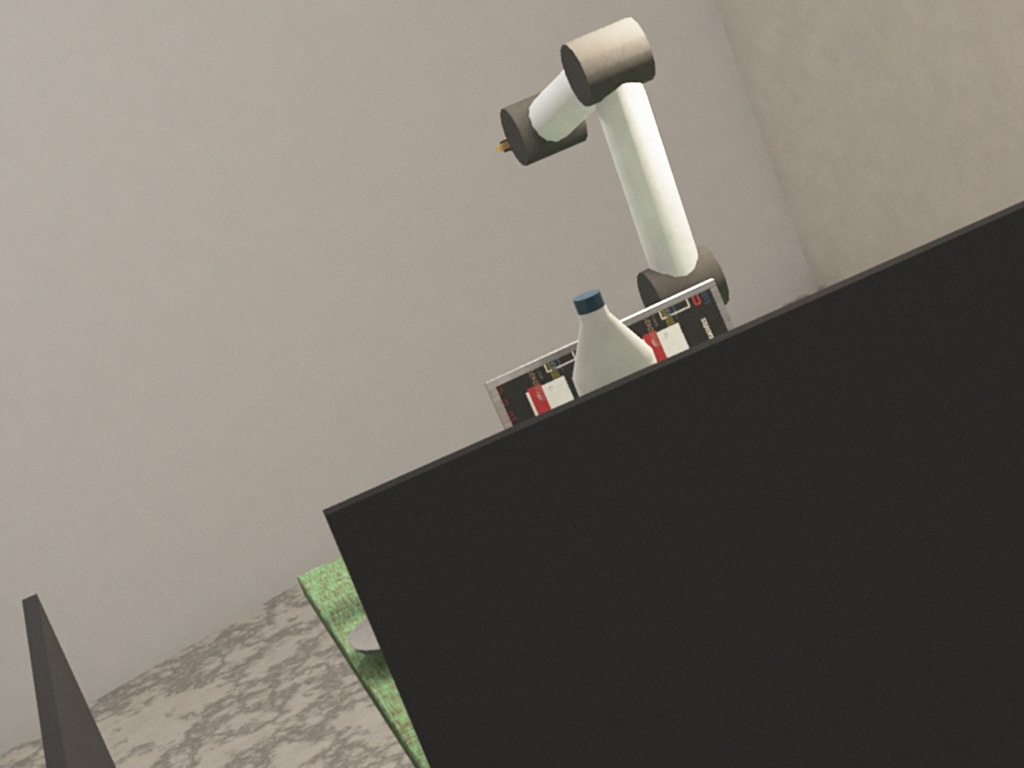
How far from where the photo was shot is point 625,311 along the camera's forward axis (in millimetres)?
6031

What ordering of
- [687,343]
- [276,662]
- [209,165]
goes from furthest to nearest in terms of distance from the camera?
[209,165] → [276,662] → [687,343]

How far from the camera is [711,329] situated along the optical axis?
2.70 m

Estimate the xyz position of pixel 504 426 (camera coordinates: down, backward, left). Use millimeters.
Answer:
(49, -2637, 9)

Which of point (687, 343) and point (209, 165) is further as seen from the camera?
point (209, 165)

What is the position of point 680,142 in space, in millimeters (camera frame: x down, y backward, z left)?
(-652, -6125, -455)

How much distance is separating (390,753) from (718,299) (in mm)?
1805

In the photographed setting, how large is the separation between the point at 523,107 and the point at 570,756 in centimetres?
123.8

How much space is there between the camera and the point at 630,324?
8.788 feet

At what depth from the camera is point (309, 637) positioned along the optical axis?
5086mm

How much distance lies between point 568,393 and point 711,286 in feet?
0.72

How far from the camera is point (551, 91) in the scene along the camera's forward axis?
2.83 meters

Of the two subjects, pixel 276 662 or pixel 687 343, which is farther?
pixel 276 662

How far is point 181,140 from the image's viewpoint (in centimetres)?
533.6

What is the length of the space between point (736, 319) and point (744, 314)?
0.03 metres

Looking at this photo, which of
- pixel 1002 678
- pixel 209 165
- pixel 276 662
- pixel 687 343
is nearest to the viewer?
pixel 1002 678

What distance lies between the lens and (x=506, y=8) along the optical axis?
5.82m

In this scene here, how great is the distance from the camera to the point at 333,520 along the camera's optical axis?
179.9 cm

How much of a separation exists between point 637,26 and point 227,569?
2.96 metres

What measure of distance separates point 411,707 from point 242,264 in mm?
3670

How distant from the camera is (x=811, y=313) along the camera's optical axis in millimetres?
1871

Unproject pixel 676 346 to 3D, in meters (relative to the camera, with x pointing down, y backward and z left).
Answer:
(-0.045, -2.691, -0.195)

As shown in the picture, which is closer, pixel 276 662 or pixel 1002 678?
pixel 1002 678
